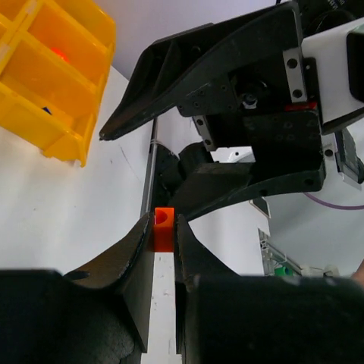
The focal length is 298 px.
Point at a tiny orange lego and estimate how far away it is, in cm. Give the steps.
Location: (163, 230)
Opposite edges: (162, 252), (163, 207)
Size in the image = sqrt((163 - 162)**2 + (252 - 207)**2) = 45 px
Real size ~ 2.1 cm
Distance from the camera = focal length * real size / size in the image = 298 * 2.1 / 45 = 13.9 cm
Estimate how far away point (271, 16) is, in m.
0.15
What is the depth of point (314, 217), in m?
1.29
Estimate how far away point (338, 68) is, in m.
0.17
